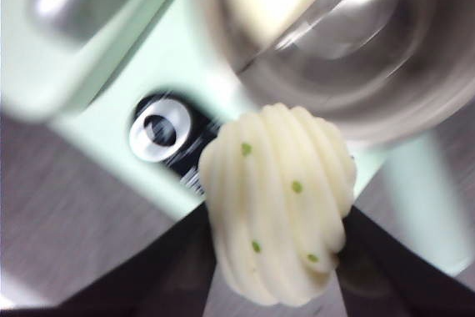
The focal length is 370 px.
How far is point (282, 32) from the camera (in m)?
0.198
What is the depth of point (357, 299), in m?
0.093
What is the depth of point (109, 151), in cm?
25.5
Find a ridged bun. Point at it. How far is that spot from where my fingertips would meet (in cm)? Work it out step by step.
Where the fingertips would meet: at (276, 206), depth ~ 12.3 cm
Ridged bun: at (280, 200), depth ~ 9.3 cm
Forward = object depth - fingertip depth = 9.3 - 12.3 = -3.0 cm
Right of the fingertips ~ 0.1 cm
Down from the fingertips ~ -0.9 cm
Straight-line distance = sqrt(forward**2 + right**2 + down**2) = sqrt((-3.0)**2 + 0.1**2 + (-0.9)**2) = 3.1 cm
